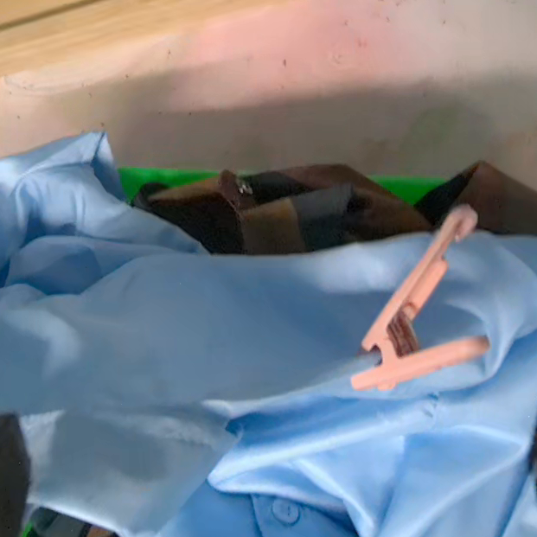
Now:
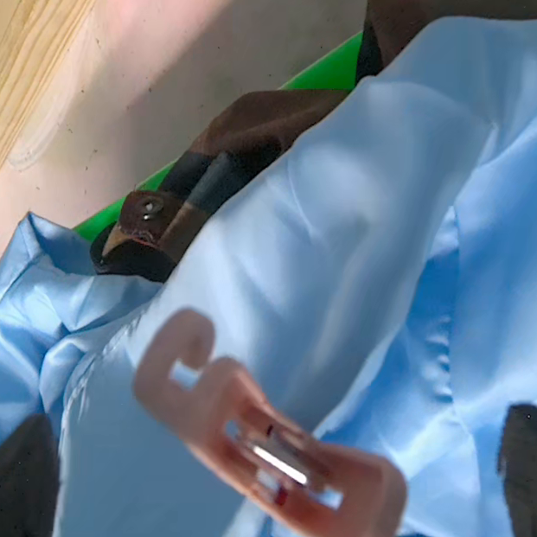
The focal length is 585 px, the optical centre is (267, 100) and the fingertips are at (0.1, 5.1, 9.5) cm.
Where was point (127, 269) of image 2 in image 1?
[179, 218]
